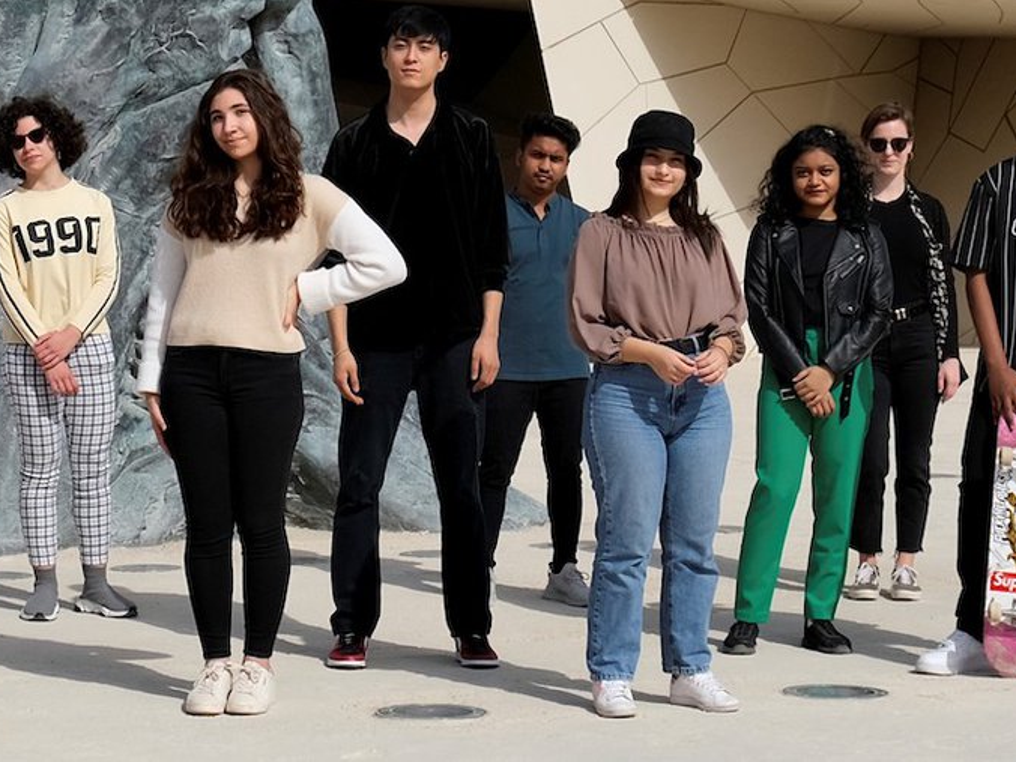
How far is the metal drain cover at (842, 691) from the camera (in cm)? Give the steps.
Opposite edges: (782, 691), (887, 691)
Physical span ≈ 24.5 cm
Span in pixels = 887 - 782 = 105 px
Focal length ≈ 2290 px
Depth = focal length · physical span / span in pixels = 2290 · 24.5 / 105 = 534.3 cm
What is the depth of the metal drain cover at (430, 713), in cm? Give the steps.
Opposite edges: (374, 712), (486, 712)
Physical span ≈ 25.0 cm
Span in pixels = 486 - 374 = 112 px
Depth = focal length · physical span / span in pixels = 2290 · 25.0 / 112 = 511.2 cm
